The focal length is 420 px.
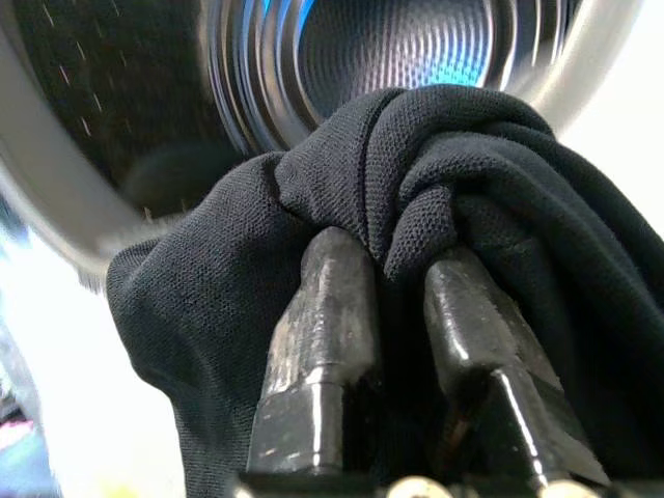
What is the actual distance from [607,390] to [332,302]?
5.7cm

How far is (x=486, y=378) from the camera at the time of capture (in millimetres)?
56

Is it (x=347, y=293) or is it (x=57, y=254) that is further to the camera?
(x=57, y=254)

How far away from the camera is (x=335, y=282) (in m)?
0.067

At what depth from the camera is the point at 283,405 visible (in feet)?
0.178

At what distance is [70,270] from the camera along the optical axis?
236 millimetres

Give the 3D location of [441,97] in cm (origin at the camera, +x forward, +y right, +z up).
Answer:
(8.3, 2.2, 2.9)

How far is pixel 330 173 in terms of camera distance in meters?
0.084

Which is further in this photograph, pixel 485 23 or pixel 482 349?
pixel 485 23

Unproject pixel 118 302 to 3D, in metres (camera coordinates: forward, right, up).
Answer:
(0.099, -0.051, -0.014)

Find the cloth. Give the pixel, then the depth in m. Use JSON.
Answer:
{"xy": [447, 187], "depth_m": 0.073}

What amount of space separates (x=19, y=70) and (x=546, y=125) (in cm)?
42.5

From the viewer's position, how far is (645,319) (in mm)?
72

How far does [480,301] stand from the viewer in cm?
6.5

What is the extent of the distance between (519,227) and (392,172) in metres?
0.024

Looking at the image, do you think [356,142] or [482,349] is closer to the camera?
[482,349]

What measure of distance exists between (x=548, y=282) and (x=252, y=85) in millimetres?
729

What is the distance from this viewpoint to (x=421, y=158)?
3.04 inches
